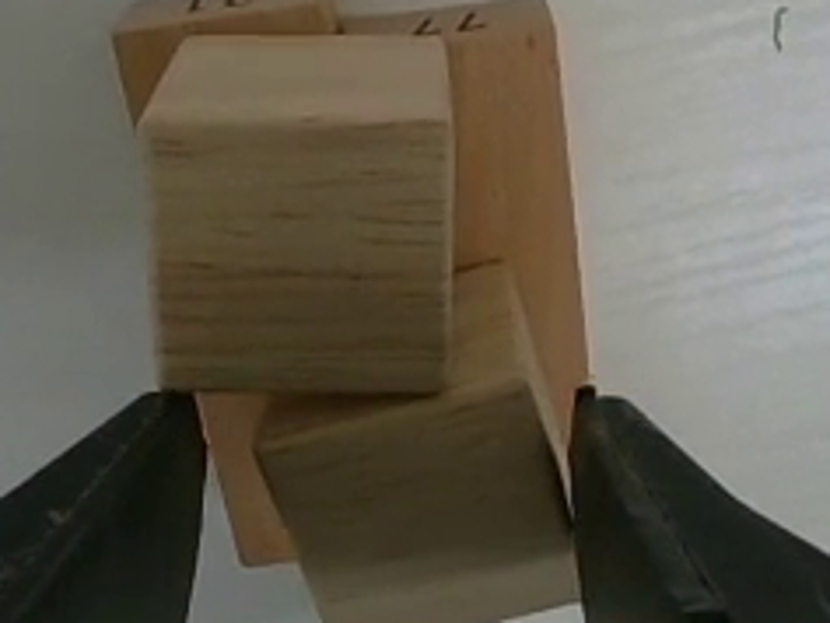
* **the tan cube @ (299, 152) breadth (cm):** 2.7
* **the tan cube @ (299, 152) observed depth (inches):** 4.9
